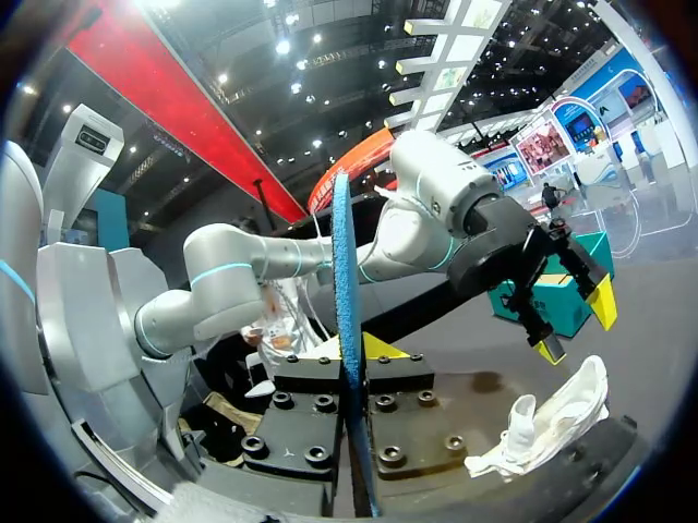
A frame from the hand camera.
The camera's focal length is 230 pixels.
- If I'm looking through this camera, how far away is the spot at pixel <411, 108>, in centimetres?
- 604.0 centimetres.
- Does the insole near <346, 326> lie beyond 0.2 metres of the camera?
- No.
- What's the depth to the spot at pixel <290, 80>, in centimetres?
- 417.8 centimetres.
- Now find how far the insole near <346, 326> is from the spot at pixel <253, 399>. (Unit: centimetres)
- 254.0 centimetres.
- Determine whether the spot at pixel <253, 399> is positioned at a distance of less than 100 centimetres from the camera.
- No.
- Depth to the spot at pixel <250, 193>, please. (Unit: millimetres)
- 6349 millimetres.
